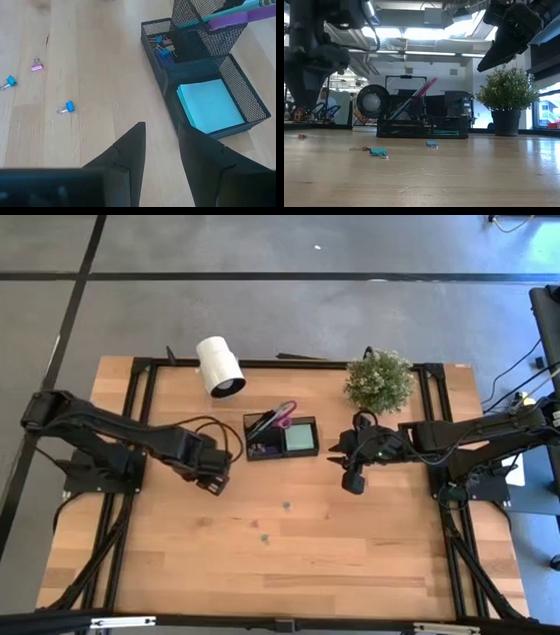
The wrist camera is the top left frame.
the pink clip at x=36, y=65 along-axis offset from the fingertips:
20.0 centimetres.
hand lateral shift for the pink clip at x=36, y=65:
Left: 18.4 centimetres.
